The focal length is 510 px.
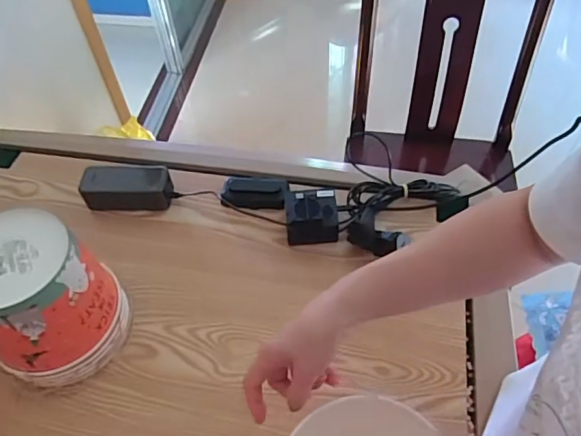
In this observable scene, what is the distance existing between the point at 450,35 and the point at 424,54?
0.073 metres

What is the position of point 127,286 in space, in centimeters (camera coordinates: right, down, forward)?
(-23.0, 9.6, 73.9)

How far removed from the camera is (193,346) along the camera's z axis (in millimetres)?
685

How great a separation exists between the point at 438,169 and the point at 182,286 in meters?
0.942

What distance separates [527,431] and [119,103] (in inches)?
62.50

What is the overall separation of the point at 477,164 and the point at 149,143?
3.050ft

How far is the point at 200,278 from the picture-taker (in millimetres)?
749

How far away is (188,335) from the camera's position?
27.34 inches

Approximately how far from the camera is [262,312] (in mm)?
713

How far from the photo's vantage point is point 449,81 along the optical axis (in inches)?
51.15

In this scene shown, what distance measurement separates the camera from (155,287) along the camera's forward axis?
2.431 ft

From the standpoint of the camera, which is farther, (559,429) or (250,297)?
(250,297)

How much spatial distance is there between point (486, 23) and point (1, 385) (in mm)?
1192

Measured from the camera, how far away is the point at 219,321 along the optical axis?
2.314ft

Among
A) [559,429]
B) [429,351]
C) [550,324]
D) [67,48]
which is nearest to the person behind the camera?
[559,429]

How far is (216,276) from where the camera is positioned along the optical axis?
2.463 feet

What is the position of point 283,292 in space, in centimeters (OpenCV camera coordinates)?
(-0.9, 10.6, 73.0)

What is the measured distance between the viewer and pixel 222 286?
0.739m

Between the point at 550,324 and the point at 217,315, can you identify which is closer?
the point at 217,315

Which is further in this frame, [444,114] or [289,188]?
[444,114]

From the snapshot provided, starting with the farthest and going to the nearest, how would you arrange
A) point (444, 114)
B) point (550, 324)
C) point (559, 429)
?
point (444, 114), point (550, 324), point (559, 429)

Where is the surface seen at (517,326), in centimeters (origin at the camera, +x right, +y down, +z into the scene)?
(47.7, 22.7, 106.2)

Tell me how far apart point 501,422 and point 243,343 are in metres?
0.326
